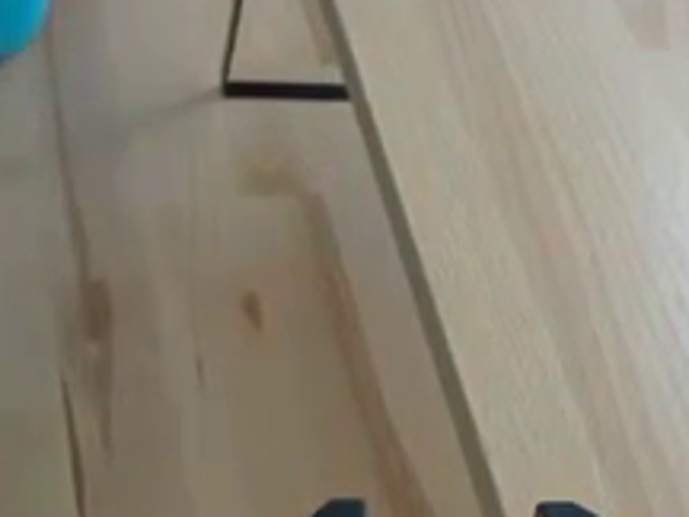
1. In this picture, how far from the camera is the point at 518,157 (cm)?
around 34.0 centimeters
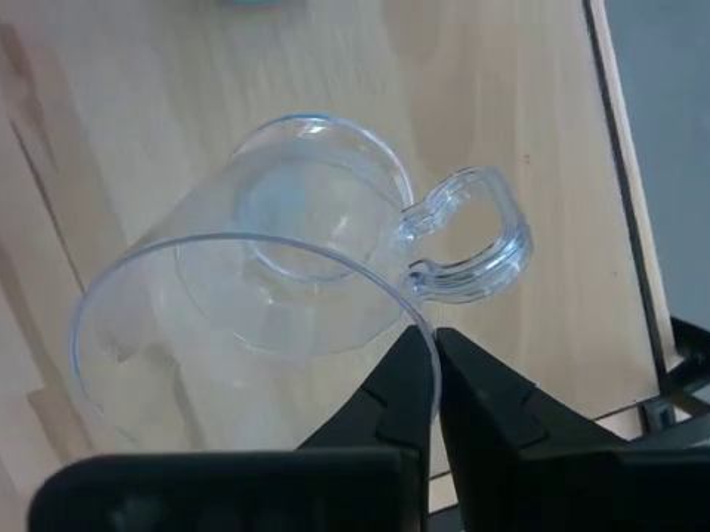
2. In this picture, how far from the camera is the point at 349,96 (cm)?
around 32.8 centimeters
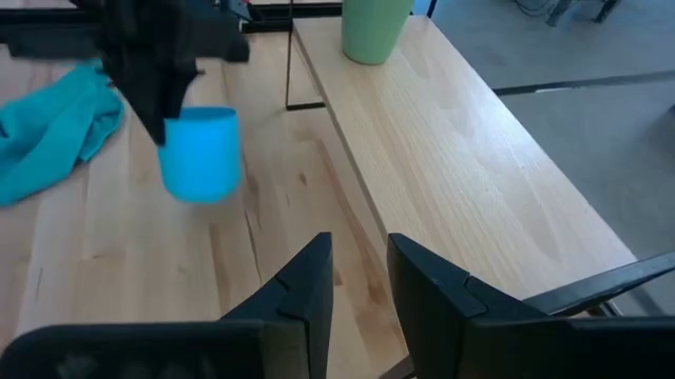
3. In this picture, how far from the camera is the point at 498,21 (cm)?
around 282.3 centimeters
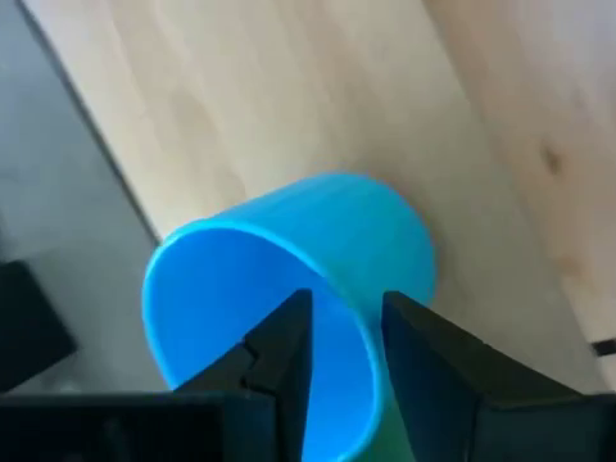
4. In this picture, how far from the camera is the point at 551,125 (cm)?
around 30.5 centimeters
